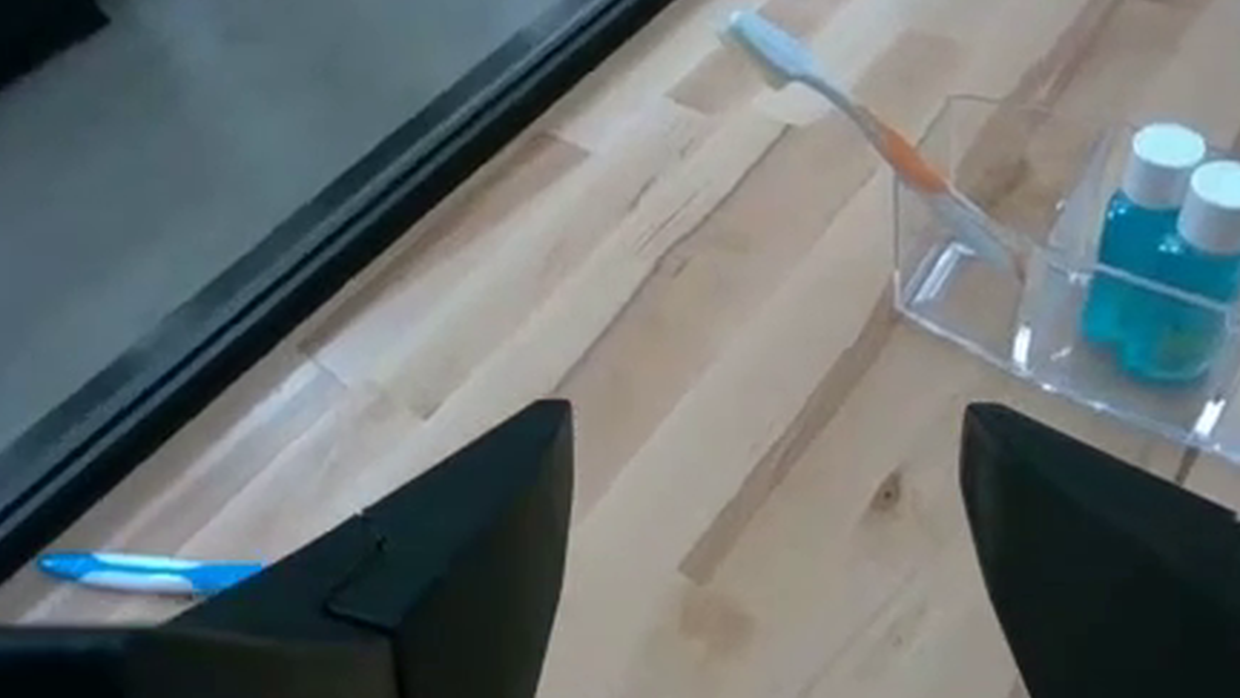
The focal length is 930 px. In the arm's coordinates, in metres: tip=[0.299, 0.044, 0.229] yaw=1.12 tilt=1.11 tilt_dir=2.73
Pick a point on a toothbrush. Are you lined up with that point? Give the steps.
Toothbrush: pixel (779, 53)
Where the gripper would land, going straight down: below the image
Offset right in the image ≈ 0.014 m
Offset up in the image ≈ 0.190 m
Image right, in the arm's axes = (cos(yaw), sin(yaw)) = (cos(1.12), sin(1.12)) = (0.436, 0.900)
Image up, in the arm's axes = (-sin(yaw), cos(yaw)) = (-0.900, 0.436)
Move = offset right * image right + offset up * image up = 0.014 * (0.436, 0.900) + 0.190 * (-0.900, 0.436) = (-0.165, 0.095) m
New position = tip + move = (0.299, 0.044) + (-0.165, 0.095) = (0.134, 0.139) m
Length of the move = sqrt((-0.165)^2 + 0.095^2) = 0.190 m
Lined up (within 0.02 m)? 0.190 >= 0.02, so no
